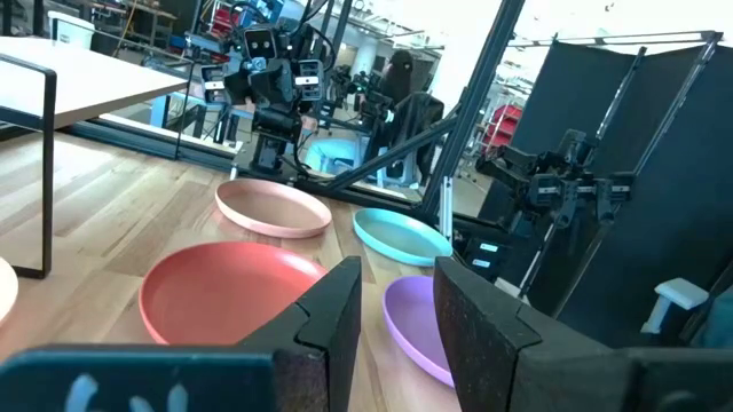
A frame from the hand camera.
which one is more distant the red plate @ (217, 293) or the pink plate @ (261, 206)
pink plate
